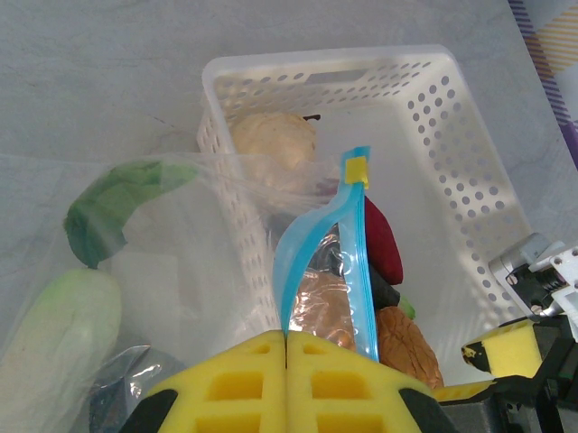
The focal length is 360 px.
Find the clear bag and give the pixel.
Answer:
(181, 244)

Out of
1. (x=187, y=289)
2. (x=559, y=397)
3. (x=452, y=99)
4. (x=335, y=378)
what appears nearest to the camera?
(x=335, y=378)

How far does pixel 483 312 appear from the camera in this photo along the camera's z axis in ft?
1.24

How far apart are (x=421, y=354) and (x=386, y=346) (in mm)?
32

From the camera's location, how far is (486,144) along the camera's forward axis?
1.102 feet

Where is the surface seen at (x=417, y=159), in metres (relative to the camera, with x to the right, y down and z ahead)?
(0.150, -0.066, 0.397)

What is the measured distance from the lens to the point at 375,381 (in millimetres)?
66

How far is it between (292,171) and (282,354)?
0.19 metres

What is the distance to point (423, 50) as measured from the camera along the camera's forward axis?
324mm

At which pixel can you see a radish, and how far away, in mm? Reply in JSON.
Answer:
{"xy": [63, 334], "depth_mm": 193}

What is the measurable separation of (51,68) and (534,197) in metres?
0.56

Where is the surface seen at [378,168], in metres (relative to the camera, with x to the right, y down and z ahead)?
(0.100, -0.052, 0.373)

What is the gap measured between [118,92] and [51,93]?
1.86 inches

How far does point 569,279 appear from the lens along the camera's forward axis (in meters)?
0.19

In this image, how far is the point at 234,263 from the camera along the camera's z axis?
0.866 ft

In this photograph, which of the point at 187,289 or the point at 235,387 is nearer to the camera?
the point at 235,387

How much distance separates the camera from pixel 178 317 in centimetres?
25.3

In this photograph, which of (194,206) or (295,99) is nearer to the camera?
(194,206)

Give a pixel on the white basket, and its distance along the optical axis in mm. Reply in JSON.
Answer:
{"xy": [470, 180], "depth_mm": 357}

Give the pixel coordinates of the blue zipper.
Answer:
[358, 262]

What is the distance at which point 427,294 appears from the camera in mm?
356
